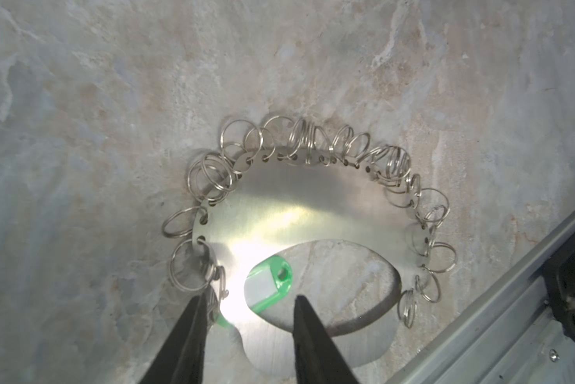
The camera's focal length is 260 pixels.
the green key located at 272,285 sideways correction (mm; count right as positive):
13
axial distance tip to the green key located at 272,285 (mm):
40
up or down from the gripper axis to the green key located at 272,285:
down
